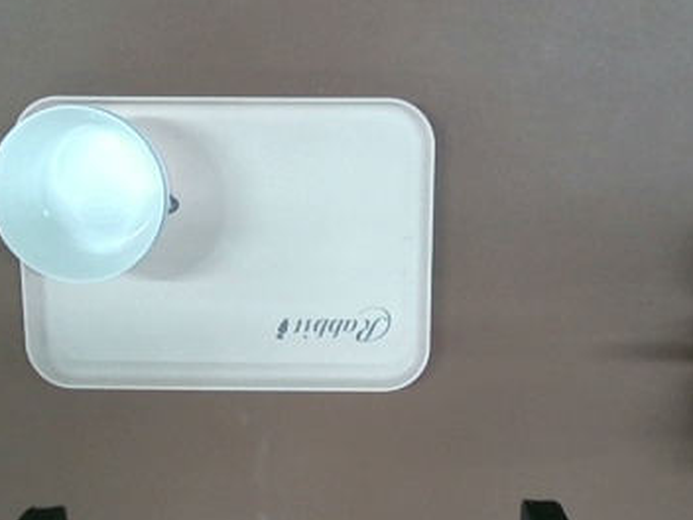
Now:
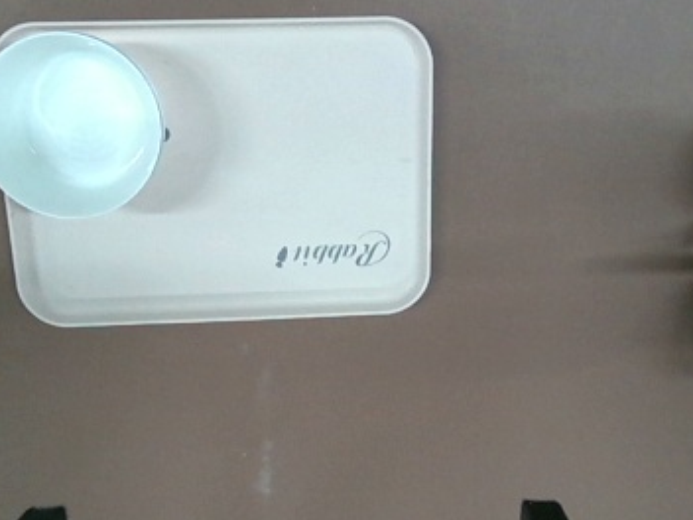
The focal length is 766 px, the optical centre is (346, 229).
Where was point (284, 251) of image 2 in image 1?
[285, 323]
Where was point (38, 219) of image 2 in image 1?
[48, 282]
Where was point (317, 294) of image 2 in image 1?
[317, 368]
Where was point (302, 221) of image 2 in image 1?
[303, 294]
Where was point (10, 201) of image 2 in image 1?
[22, 264]
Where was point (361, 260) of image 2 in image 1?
[361, 336]
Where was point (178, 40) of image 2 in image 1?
[190, 116]
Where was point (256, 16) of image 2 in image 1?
[265, 95]
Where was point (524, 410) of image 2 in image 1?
[528, 499]
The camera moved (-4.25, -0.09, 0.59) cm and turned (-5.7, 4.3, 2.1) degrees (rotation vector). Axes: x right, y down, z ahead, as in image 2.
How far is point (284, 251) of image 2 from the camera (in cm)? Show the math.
Same point in image 1: (285, 323)
Lens distortion: small
Without the rotation = (285, 323) rotated by (5.7, -4.3, -2.1) degrees = (229, 250)
Disparity in x = 229 - 284 = -55 px
Pixels from centre = 229 - 346 = -117 px
Depth = (focal length * move right - pixels from centre * move ahead) / disparity = (766 * (-4.25) - (-117) * 0.59) / (-55) = (-3255.5 - (-69.03)) / (-55) = -3186.47 / (-55) = 57.9 cm
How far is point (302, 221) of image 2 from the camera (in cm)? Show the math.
Same point in image 1: (303, 294)
Lens distortion: small
Without the rotation = (303, 294) rotated by (5.7, -4.3, -2.1) degrees = (246, 220)
Disparity in x = 246 - 302 = -56 px
Pixels from centre = 246 - 346 = -100 px
Depth = (focal length * move right - pixels from centre * move ahead) / disparity = (766 * (-4.25) - (-100) * 0.59) / (-56) = (-3255.5 - (-59)) / (-56) = -3196.5 / (-56) = 57.1 cm
